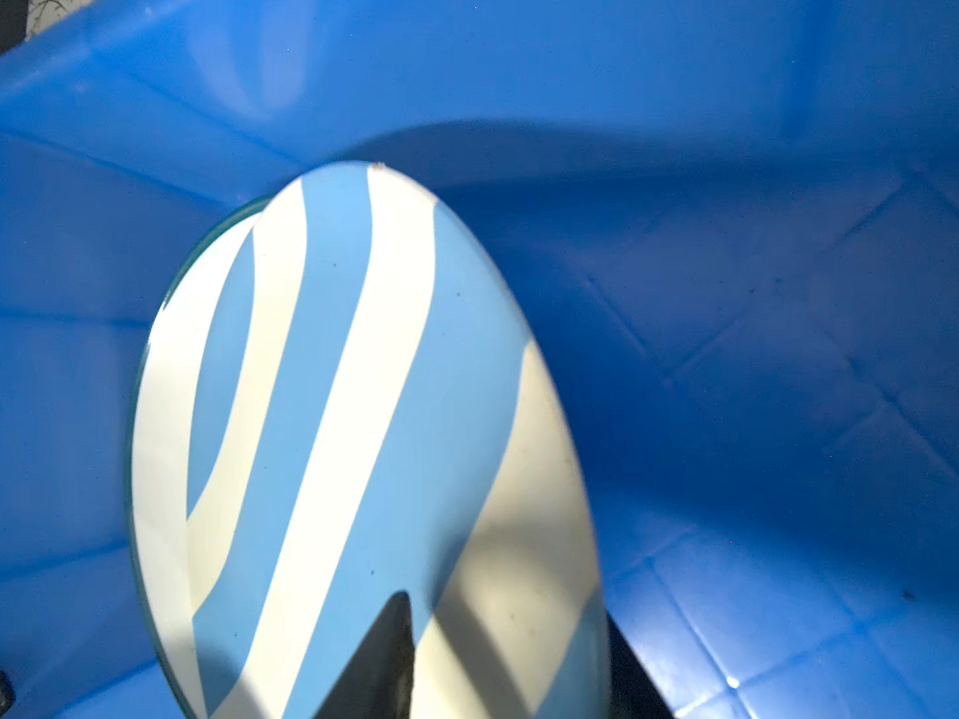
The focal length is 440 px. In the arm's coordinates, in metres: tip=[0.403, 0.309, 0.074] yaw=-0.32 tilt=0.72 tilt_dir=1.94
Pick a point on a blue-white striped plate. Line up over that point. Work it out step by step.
Blue-white striped plate: pixel (352, 450)
Where the gripper would land: (489, 618)
Gap right in the image ≈ -0.044 m
Gap up in the image ≈ 0.031 m
Image right, in the arm's axes = (cos(yaw), sin(yaw)) = (cos(-0.32), sin(-0.32)) = (0.949, -0.315)
Image up, in the arm's axes = (-sin(yaw), cos(yaw)) = (0.315, 0.949)
Move = gap right · image right + gap up · image up = -0.044 · (0.949, -0.315) + 0.031 · (0.315, 0.949) = (-0.032, 0.043) m
New position = tip + move = (0.403, 0.309) + (-0.032, 0.043) = (0.371, 0.352) m
Length of the move = √((-0.032)² + 0.043²) = 0.054 m
Lined up before the move (within 0.02 m)? 0.054 ≥ 0.02, so no
